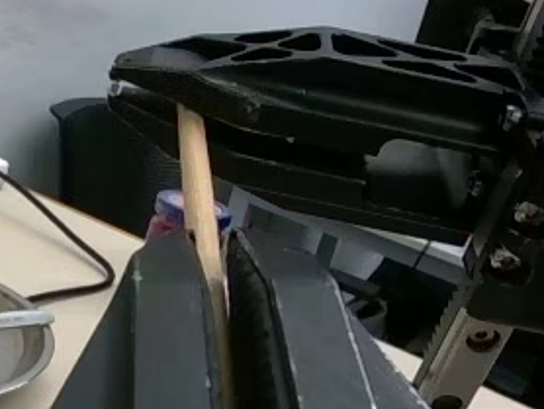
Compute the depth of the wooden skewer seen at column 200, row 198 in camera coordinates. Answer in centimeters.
approximately 11.0 cm
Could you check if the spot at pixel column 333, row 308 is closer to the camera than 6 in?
yes
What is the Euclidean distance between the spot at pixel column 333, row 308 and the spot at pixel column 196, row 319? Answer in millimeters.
approximately 13 mm
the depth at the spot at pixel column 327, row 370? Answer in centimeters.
approximately 6.8 cm
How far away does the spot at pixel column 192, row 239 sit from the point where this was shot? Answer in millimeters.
approximately 95 mm
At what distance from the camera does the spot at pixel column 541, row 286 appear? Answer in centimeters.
approximately 14.9 cm
